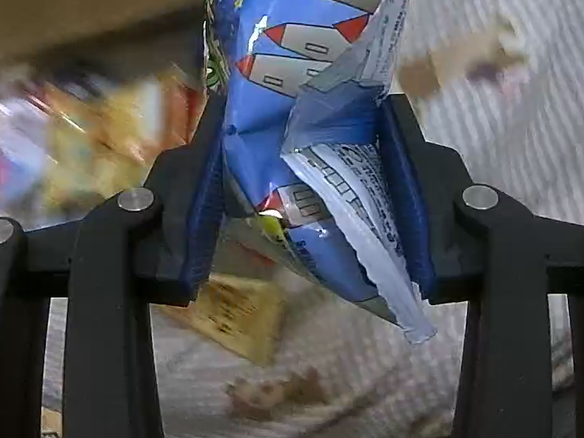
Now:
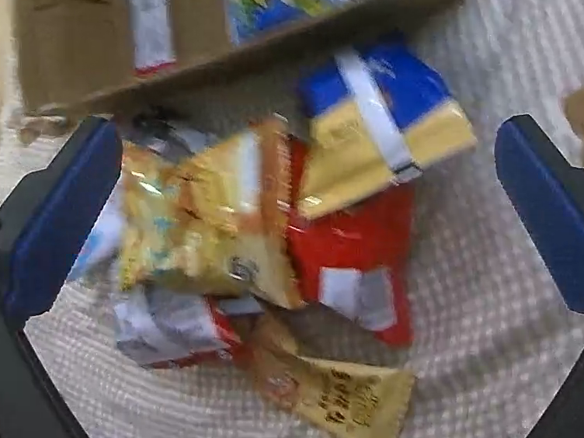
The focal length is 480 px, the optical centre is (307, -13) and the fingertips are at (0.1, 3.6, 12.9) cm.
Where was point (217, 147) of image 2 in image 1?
[128, 93]
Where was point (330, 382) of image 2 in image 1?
[217, 295]
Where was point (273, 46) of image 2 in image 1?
[180, 8]
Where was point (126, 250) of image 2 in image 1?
[51, 179]
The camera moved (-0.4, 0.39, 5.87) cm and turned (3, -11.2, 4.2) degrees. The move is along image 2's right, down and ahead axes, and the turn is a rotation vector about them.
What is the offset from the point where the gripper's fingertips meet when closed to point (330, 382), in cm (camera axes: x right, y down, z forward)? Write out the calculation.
In image 1: (217, 295)
Lens distortion: too large to triangulate
Estimated depth ≈ 16.9 cm
Right of the camera ≈ 1.1 cm
Down from the camera ≈ 18.6 cm
Offset = (right, down, depth) - fingertips = (1.1, 18.6, 16.9) - (0.1, 3.6, 12.9) = (1.0, 15.0, 4.0) cm
Is that point where the fingertips would close? no
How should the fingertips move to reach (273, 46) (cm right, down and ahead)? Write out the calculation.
In image 1: (180, 8)
Lens distortion: small
Corrected for the turn = (180, 8) rotated by (-3, 11.2, -4.2) degrees = (279, 38)
Parallax in y = 38 - 46 = -8 px, too small to triangulate
Estimated depth ≈ 21.8 cm
Right of the camera = (x - centre x) · depth / focal length = (273 - 307) · 21.8 / 480 = -1.5 cm
Down from the camera = (y - centre y) · depth / focal length = (46 - (-13)) · 21.8 / 480 = 2.7 cm
Offset = (right, down, depth) - fingertips = (-1.5, 2.7, 21.8) - (0.1, 3.6, 12.9) = (-1.6, -0.9, 8.9) cm
Is that point where the fingertips would close? no
